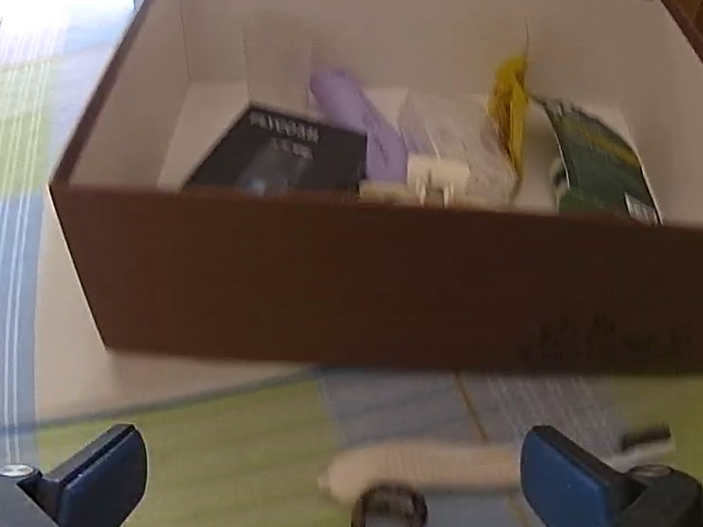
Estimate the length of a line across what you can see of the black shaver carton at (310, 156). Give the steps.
True size ~ 8.7 cm
Endpoints: (212, 146), (365, 162)
Size in pixels = sqrt((365 - 212)**2 + (162 - 146)**2) = 154 px
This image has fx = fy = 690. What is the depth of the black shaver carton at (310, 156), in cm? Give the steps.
Distance from the camera = focal length * true size / size in pixels = 690 * 8.7 / 154 = 39.0 cm
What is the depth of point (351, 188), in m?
0.38
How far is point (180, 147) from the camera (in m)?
0.45
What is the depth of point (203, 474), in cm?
30.3
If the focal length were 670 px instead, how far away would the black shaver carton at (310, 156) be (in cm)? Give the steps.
Distance from the camera = focal length * true size / size in pixels = 670 * 8.7 / 154 = 37.9 cm
